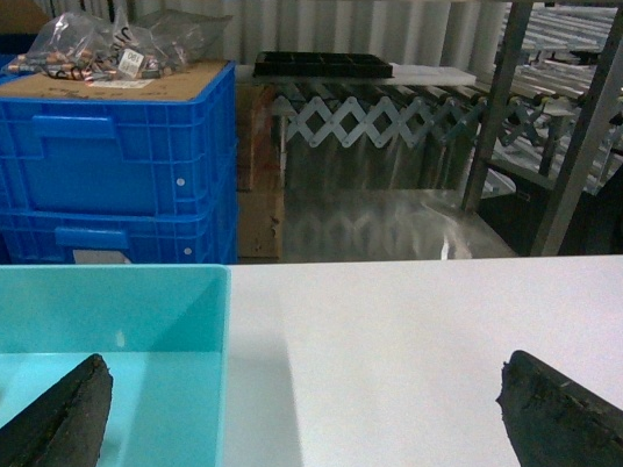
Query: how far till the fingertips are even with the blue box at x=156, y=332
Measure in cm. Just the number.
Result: 27.9
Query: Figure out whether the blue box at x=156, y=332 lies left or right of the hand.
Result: left
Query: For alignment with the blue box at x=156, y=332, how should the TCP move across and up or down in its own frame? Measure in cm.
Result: left: 11.2, down: 22.9
